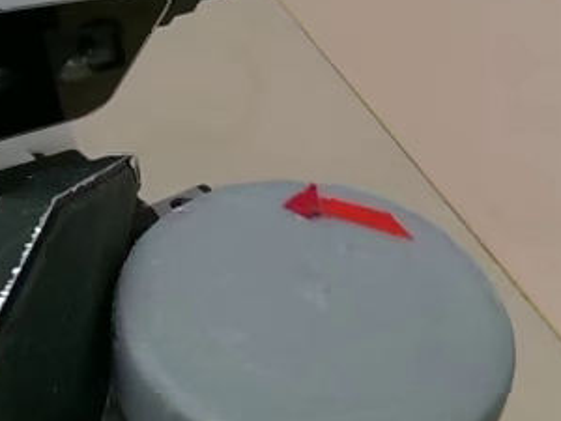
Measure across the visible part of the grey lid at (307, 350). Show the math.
Real size ≈ 4.4 cm
Edges: (114, 320), (513, 383)
Size in the image = sqrt((513 - 114)^2 + (383 - 320)^2) = 404 px
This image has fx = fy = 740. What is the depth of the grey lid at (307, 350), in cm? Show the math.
Distance from the camera = focal length * real size / size in the image = 740 * 4.4 / 404 = 8.1 cm
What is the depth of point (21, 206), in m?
0.07
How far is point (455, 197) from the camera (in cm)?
44.6
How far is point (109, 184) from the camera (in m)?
0.08
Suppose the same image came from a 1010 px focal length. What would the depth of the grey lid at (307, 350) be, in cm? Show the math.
Distance from the camera = focal length * real size / size in the image = 1010 * 4.4 / 404 = 11.0 cm
